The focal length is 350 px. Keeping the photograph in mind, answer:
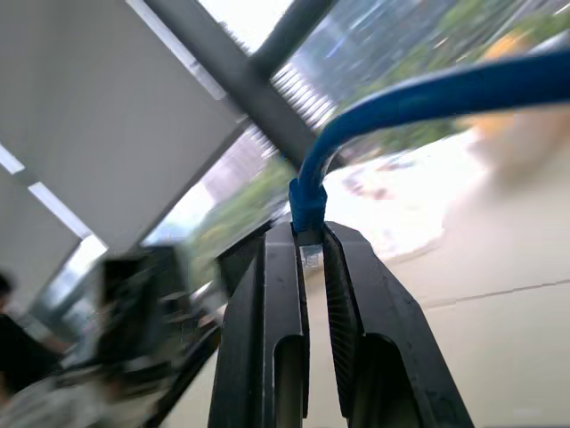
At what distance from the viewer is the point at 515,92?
4.4 centimetres

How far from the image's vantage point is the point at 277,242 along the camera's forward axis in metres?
0.084

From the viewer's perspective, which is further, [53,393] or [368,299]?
[53,393]

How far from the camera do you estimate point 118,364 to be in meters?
0.203

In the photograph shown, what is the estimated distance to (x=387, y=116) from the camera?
0.060 m

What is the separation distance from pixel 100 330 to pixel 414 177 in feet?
1.460

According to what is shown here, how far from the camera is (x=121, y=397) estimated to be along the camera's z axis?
8.37 inches

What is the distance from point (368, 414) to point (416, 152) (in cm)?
54.6

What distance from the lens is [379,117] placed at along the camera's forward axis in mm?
61

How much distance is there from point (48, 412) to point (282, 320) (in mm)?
246

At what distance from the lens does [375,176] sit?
57.9cm

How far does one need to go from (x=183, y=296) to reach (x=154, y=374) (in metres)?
0.055

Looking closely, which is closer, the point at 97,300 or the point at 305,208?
the point at 305,208

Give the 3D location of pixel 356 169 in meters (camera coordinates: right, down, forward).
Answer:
(0.137, -0.080, 0.637)

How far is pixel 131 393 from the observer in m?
0.214

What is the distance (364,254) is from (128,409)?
0.226 metres

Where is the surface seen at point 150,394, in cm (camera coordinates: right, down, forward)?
(-8.4, 11.6, 22.4)

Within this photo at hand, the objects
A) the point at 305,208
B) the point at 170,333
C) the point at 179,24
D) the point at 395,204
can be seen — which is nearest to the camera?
the point at 305,208

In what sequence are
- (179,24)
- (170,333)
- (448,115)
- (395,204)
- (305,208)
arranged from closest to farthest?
(448,115)
(305,208)
(170,333)
(395,204)
(179,24)

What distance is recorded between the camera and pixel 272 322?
2.43 inches

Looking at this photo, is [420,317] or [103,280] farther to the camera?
[103,280]

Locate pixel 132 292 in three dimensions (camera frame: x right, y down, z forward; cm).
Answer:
(-8.0, 4.2, 18.8)

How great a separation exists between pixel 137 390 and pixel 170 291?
0.074 meters
